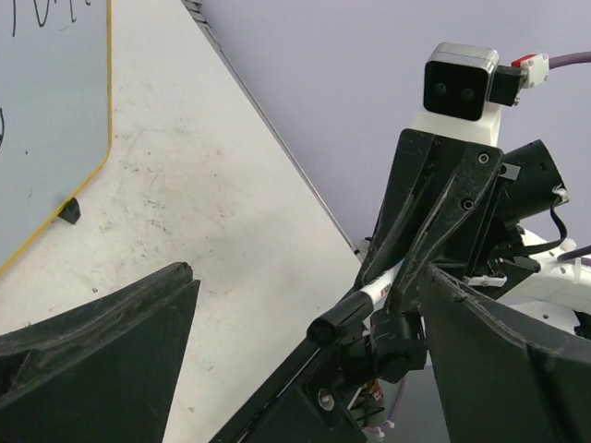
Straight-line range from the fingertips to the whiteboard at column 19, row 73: 27.0 cm.
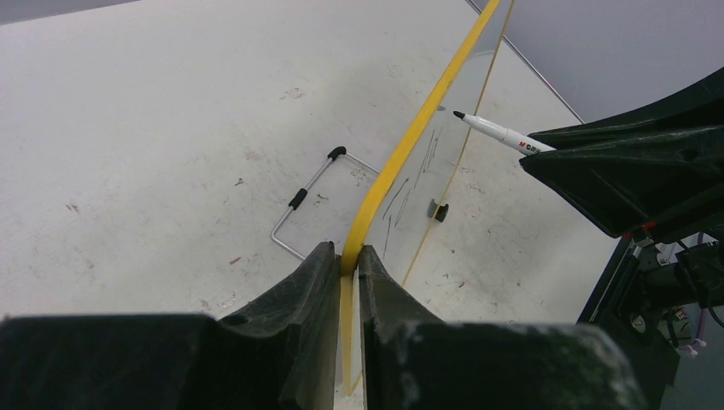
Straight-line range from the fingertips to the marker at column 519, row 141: 14.7 cm.
